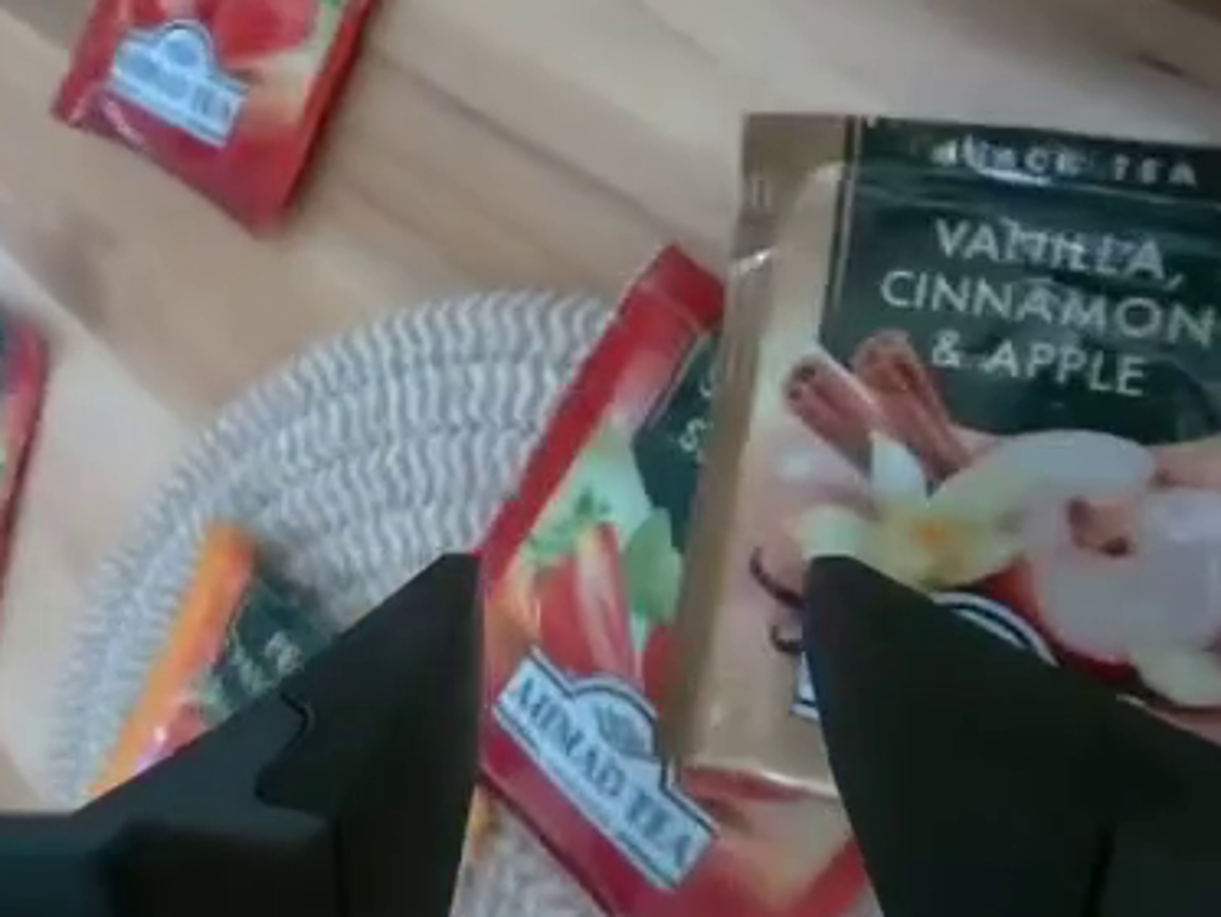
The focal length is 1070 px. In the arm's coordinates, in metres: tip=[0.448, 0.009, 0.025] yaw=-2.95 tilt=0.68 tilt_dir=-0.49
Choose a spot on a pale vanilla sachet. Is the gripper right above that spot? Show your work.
Pale vanilla sachet: at (1065, 437)
Where the gripper would land: (729, 569)
Gap right in the picture ≈ 0.037 m
Gap up in the picture ≈ 0.015 m
Picture right, in the arm's axes = (cos(yaw), sin(yaw)) = (cos(-2.95), sin(-2.95)) = (-0.982, -0.190)
Picture up, in the arm's axes = (-sin(yaw), cos(yaw)) = (0.190, -0.982)
Move = gap right × picture right + gap up × picture up = 0.037 × (-0.982, -0.190) + 0.015 × (0.190, -0.982) = (-0.033, -0.022) m
New position = tip + move = (0.448, 0.009) + (-0.033, -0.022) = (0.415, -0.013) m
Distance to move = √((-0.033)² + (-0.022)²) = 0.040 m
Lined up (within 0.02 m)? 0.040 ≥ 0.02, so no
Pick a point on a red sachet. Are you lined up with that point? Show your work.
Red sachet: at (620, 630)
Where the gripper would land: (729, 569)
Gap right in the picture ≈ -0.015 m
Gap up in the picture ≈ -0.008 m
Picture right, in the arm's axes = (cos(yaw), sin(yaw)) = (cos(-2.95), sin(-2.95)) = (-0.982, -0.190)
Picture up, in the arm's axes = (-sin(yaw), cos(yaw)) = (0.190, -0.982)
Move = gap right × picture right + gap up × picture up = -0.015 × (-0.982, -0.190) + (-0.008) × (0.190, -0.982) = (0.013, 0.011) m
New position = tip + move = (0.448, 0.009) + (0.013, 0.011) = (0.461, 0.020) m
Distance to move = √(0.013² + 0.011²) = 0.017 m
Lined up (within 0.02 m)? 0.017 < 0.02, so yes
